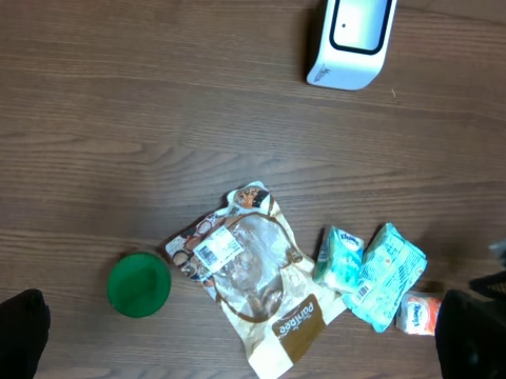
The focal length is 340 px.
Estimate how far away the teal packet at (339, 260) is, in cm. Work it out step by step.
Physical size ≈ 7.4 cm
Endpoints: (333, 288), (347, 233)
Size in pixels = √((347 - 333)² + (288 - 233)²) = 57 px
Depth = focal length × physical size / size in pixels = 340 × 7.4 / 57 = 44.1 cm
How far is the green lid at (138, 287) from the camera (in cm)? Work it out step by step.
Physical size ≈ 6.6 cm
Endpoints: (138, 253), (138, 317)
Size in pixels = 317 - 253 = 64 px
Depth = focal length × physical size / size in pixels = 340 × 6.6 / 64 = 35.1 cm
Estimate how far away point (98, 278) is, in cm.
42.8
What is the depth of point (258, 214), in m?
0.441
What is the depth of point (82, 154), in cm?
43.9
